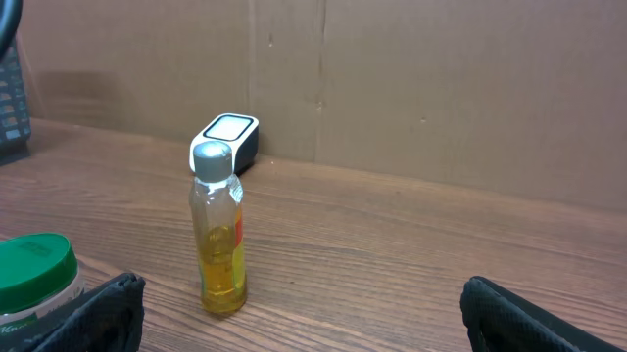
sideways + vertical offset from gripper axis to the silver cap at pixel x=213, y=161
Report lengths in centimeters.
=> Move the gripper 7.9 centimeters to the left and 2.5 centimeters down.
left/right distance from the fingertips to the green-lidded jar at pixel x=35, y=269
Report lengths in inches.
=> 8.0 inches to the left or so.
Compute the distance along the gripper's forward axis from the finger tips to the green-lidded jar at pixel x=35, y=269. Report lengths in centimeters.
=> 11.0 centimeters.
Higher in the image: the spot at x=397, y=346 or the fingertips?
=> In the image, the fingertips appear higher than the spot at x=397, y=346.
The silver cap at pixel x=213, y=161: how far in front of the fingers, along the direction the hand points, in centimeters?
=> About 16.3 centimeters.
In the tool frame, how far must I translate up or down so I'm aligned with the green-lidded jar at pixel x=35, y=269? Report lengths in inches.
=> You'd move 3.5 inches down.
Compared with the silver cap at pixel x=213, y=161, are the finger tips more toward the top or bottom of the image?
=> The finger tips are nearer the bottom of the image than the silver cap at pixel x=213, y=161.
